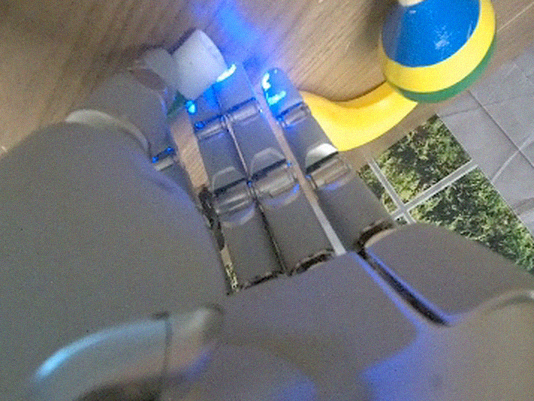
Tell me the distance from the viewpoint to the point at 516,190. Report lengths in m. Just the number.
0.482

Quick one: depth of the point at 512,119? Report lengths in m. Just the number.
0.480

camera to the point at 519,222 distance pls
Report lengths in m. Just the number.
0.480

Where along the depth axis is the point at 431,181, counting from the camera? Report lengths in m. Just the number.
0.542

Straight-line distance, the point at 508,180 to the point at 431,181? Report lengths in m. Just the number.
0.098

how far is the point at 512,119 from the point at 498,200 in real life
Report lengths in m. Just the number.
0.107

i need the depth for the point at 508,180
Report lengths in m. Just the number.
0.486

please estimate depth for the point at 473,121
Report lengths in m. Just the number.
0.506

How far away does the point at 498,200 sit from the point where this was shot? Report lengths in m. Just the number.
0.493

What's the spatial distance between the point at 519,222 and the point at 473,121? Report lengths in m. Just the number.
0.144

